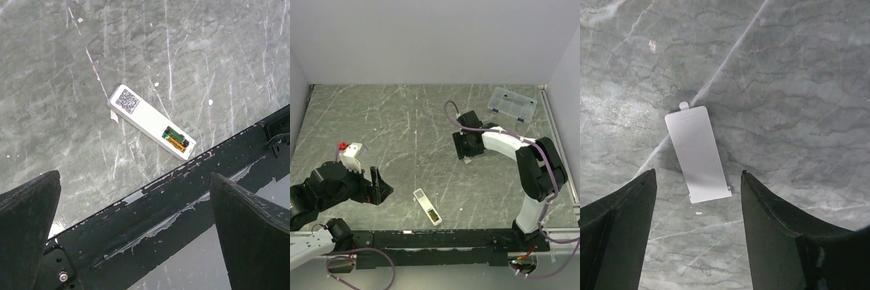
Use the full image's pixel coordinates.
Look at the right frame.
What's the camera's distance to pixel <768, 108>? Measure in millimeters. Maybe 145 mm.
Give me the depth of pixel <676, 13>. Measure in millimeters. Estimated at 123 mm.
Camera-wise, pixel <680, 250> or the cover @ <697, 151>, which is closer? The nearer one is the cover @ <697, 151>.
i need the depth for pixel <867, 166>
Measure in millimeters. I'd say 162 mm.
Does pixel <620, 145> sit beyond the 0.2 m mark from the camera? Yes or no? no
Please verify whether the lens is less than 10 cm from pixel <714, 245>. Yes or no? no
